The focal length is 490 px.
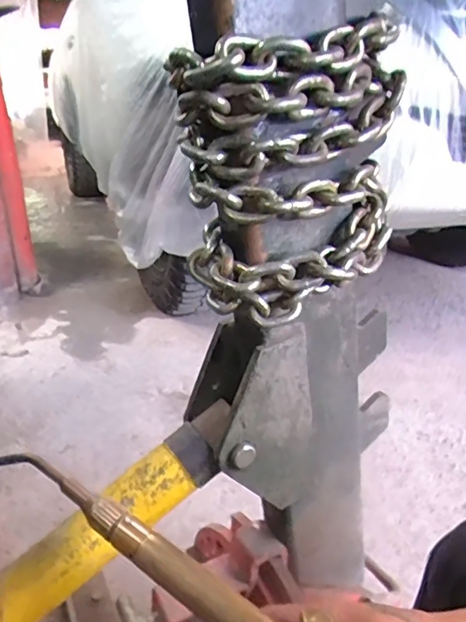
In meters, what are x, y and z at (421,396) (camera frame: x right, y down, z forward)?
(0.570, 0.257, 1.476)

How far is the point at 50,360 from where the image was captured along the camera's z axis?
1.608m

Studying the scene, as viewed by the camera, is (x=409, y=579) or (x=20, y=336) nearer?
(x=409, y=579)

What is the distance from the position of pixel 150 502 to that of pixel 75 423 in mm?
949

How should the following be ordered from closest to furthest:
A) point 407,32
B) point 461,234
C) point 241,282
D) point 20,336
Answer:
point 241,282 → point 407,32 → point 20,336 → point 461,234

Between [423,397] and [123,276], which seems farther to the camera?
[123,276]

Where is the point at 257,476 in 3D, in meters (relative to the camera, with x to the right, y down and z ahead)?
(0.024, 0.162, 0.481)

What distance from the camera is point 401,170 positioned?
124.3 centimetres

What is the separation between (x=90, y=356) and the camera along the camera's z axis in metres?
1.635

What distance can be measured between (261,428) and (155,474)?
107mm

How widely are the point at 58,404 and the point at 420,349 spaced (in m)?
1.195

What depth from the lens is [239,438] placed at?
46.0 cm

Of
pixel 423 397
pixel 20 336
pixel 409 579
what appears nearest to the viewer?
pixel 409 579

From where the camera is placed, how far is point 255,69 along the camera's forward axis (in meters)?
0.343

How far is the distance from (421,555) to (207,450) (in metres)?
0.714

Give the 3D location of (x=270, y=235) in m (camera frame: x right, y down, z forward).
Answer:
(0.032, -0.065, 0.416)

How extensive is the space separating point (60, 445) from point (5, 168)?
1167 millimetres

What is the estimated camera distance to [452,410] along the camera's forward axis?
1.385m

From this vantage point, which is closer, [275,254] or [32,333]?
[275,254]

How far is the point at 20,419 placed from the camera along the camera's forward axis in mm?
1325

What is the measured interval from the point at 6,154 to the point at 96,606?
1.667 meters

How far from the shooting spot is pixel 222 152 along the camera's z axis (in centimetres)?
37.6

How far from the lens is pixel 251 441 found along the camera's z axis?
46.6cm
